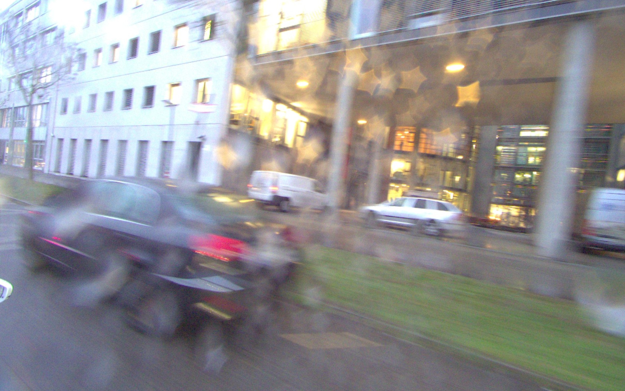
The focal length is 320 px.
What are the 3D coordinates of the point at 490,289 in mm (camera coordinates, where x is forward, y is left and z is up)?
(5147, -2825, -1311)

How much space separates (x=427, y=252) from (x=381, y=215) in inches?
223

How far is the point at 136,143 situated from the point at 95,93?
310 inches

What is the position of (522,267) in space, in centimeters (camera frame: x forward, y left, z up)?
(756, -490, -143)

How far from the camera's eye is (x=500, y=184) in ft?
131

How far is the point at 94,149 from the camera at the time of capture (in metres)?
24.9

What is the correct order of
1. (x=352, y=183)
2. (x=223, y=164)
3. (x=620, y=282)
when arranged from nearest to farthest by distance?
(x=620, y=282) → (x=223, y=164) → (x=352, y=183)

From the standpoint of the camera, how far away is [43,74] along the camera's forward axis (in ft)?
45.2

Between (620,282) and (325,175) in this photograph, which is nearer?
(620,282)

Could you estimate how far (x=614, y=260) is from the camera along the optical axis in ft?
38.0

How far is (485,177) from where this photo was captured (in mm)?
40310

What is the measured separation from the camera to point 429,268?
6.18 meters

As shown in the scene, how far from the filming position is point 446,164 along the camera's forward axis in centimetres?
3933

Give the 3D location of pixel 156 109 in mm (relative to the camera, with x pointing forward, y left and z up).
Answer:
(20564, 10105, 5833)

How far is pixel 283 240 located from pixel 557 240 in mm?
10191

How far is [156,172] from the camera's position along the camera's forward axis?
66.3 ft

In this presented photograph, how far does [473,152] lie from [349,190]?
767 inches

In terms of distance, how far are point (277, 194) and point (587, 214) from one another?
12.8 metres

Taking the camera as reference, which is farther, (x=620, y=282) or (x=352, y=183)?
(x=352, y=183)

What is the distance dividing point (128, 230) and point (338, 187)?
11480 millimetres

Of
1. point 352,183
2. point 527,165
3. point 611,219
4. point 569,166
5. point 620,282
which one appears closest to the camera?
point 620,282

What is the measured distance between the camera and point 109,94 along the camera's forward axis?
2468 cm
